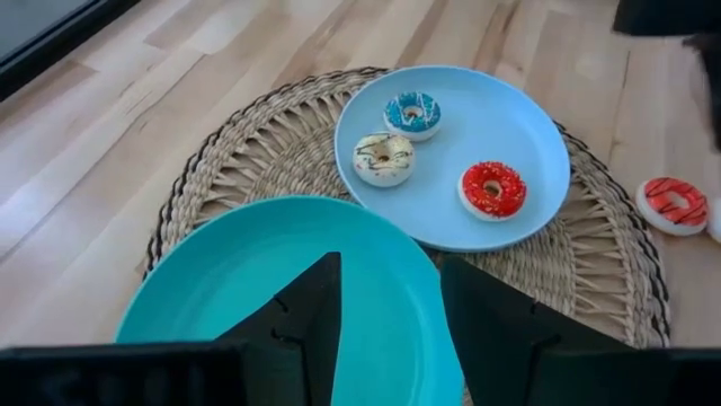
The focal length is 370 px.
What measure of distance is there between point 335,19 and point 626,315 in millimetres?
399

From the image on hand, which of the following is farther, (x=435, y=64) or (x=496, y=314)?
(x=435, y=64)

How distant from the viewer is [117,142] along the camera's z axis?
319 mm

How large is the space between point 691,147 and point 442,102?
23.4 centimetres

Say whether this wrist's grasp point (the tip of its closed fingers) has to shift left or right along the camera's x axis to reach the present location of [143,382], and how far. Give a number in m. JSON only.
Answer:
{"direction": "left", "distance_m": 0.032}

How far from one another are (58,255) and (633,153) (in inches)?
18.91

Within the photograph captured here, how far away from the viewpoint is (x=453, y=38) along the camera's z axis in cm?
40.6

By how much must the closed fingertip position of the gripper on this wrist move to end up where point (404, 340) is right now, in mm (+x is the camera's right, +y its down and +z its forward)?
(16, 67, 124)

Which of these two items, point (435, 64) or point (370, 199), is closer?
point (370, 199)

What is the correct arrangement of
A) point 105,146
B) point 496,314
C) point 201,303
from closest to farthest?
point 496,314, point 201,303, point 105,146

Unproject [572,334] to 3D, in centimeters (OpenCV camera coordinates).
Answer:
(3.6, 2.2, 6.3)

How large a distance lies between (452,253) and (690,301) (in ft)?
0.571

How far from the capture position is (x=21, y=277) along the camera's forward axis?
0.254 m

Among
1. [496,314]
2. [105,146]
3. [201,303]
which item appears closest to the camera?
[496,314]

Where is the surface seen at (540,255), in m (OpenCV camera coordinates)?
(0.133, 0.037, 0.272)

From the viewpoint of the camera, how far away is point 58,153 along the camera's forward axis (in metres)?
0.312

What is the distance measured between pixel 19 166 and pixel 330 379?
0.363 m

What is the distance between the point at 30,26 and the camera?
38.0 cm

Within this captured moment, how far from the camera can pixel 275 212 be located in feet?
0.848

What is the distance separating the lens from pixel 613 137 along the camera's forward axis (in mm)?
338

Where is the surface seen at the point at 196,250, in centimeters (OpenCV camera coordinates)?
(-11.0, 3.0, 23.9)

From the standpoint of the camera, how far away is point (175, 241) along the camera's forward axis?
267mm

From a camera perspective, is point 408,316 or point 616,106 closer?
point 408,316

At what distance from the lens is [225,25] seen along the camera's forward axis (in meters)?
0.409

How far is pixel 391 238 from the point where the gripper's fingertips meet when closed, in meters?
0.141

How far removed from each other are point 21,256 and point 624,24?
44.6 cm

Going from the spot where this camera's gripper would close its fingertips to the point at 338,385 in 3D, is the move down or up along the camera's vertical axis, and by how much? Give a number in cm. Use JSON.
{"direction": "down", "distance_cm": 8.9}
